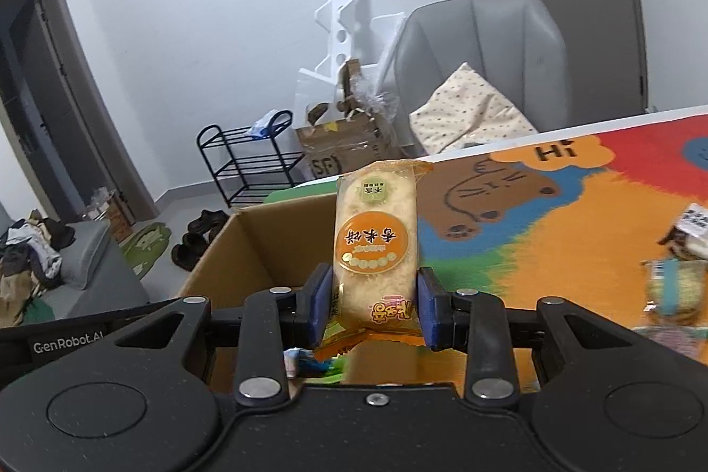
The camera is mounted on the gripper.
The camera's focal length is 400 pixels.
Q1. Work out how far the box near (269, 246) is from the camera's viewpoint.
A1. 37.0 centimeters.

Q2. How broad is the orange label near (372, 241)?
A2. 2.6 centimeters.

Q3. What is the distance between the orange label near (372, 241) and the box near (269, 246), measured point to point?
A3. 25.6 centimeters.

Q4. depth from camera for the orange label near (372, 241)
A4. 13.9 centimeters.

